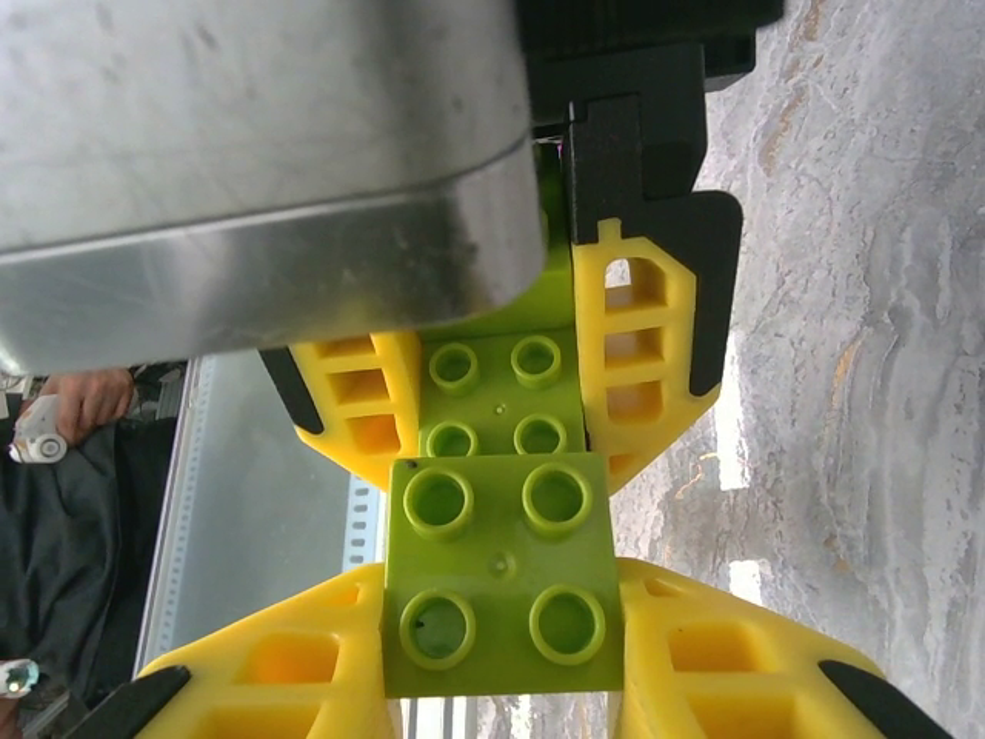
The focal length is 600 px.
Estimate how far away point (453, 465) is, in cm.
8.8
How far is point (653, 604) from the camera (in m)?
0.076
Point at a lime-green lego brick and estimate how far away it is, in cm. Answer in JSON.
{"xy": [467, 545], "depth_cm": 8.2}
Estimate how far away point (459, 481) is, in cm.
8.3
